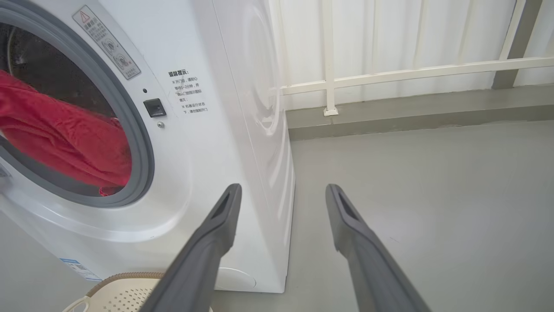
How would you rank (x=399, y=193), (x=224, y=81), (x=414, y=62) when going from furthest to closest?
(x=414, y=62) → (x=399, y=193) → (x=224, y=81)

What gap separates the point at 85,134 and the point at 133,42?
199 millimetres

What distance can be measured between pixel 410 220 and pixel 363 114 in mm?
642

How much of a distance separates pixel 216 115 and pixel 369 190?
0.628 m

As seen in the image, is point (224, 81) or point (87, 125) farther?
point (87, 125)

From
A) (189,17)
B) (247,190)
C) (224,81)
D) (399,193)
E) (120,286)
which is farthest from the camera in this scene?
(399,193)

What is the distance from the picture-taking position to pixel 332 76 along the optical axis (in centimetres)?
101.0

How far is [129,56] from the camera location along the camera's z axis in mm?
221

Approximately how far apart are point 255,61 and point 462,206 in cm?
67.6

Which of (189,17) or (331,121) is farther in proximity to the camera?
(331,121)

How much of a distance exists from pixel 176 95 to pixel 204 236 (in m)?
0.198

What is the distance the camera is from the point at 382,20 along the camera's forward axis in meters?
0.909

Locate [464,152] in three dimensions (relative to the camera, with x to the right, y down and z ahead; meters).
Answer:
(0.710, -0.083, 0.781)

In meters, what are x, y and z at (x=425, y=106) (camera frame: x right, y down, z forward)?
(0.716, -0.328, 1.003)

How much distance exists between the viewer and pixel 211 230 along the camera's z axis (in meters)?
0.077

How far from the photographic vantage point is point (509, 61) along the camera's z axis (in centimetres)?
93.2

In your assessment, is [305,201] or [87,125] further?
[305,201]

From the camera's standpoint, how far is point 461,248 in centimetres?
49.8

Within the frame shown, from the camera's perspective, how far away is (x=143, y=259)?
1.482 ft

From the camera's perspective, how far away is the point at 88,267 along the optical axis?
0.522 meters

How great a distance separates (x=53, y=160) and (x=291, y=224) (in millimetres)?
543

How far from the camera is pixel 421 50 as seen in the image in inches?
38.00

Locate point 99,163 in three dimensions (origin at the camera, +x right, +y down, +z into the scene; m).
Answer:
(-0.277, -0.018, 0.327)
